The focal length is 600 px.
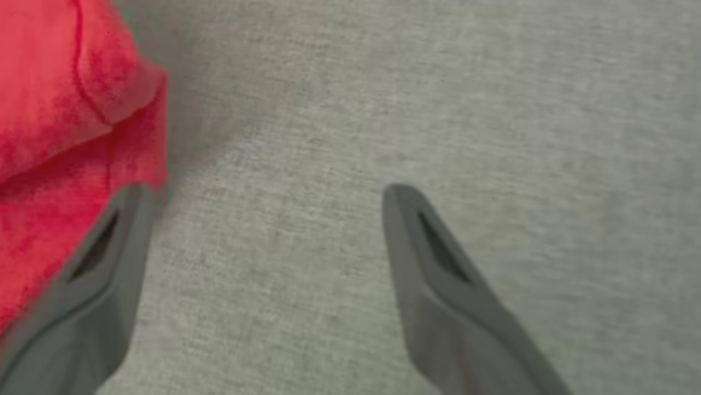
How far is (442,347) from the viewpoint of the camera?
8.4cm

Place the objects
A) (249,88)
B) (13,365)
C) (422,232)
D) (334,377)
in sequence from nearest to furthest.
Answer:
(13,365), (422,232), (334,377), (249,88)

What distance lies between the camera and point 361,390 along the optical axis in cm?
14.3

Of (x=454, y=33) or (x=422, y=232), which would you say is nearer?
(x=422, y=232)

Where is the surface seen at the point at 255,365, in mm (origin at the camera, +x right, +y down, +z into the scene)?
(-24, 41, 145)

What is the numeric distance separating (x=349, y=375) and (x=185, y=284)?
0.047 m

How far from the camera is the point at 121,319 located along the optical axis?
0.271 ft

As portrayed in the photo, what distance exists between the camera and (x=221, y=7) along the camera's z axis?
17.5cm

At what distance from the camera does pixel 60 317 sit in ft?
0.244

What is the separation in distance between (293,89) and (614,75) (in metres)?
0.085

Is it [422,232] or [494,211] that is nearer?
[422,232]

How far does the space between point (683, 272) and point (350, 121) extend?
3.40 inches

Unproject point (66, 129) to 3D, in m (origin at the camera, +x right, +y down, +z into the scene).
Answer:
(-0.059, -0.014, 0.115)

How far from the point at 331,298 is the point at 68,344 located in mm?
83

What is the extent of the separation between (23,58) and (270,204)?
0.070 meters

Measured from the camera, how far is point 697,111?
0.160 metres

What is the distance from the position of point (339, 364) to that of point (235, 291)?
31mm

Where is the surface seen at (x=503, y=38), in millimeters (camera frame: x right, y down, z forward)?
(42, -44, 168)

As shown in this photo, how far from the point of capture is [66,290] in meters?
0.077

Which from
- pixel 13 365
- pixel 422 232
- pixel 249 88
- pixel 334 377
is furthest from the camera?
pixel 249 88

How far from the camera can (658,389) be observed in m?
0.142

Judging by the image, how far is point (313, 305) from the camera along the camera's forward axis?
148mm

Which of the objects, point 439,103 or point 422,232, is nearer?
point 422,232
